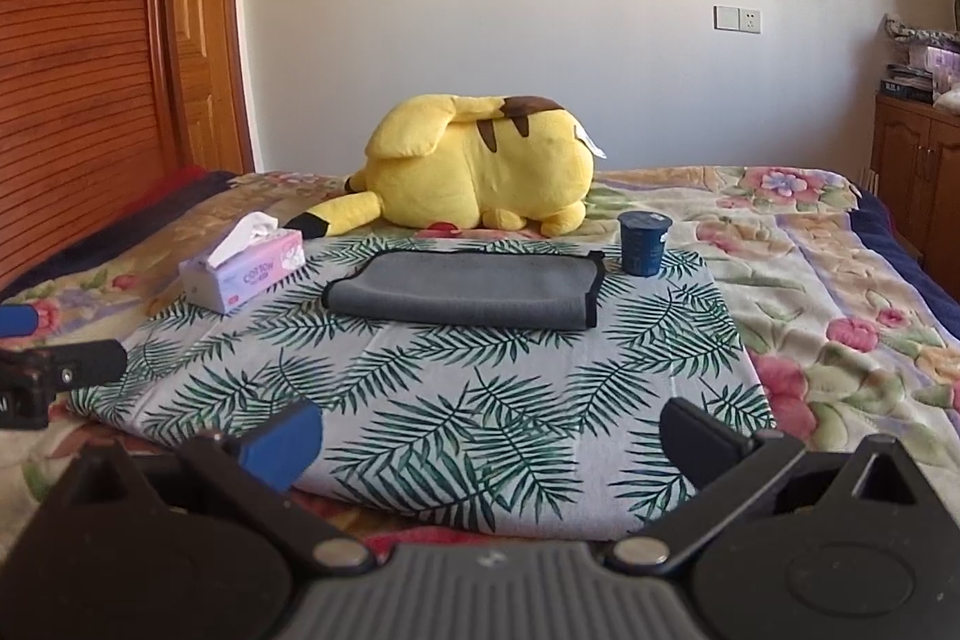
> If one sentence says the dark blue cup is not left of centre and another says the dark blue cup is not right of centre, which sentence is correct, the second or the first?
The first.
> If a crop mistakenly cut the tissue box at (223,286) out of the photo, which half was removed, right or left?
Left.
